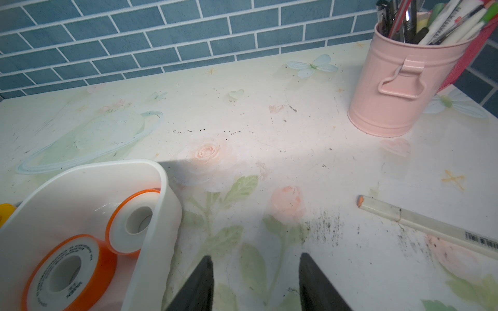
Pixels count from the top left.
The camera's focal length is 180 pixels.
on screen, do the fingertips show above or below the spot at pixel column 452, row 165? Below
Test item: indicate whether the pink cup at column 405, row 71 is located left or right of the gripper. Right
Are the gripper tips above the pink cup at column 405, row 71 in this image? No
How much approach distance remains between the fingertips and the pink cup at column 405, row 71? Approx. 6.1 in
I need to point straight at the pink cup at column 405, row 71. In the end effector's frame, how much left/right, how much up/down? 6.7 in right / 3.3 in up
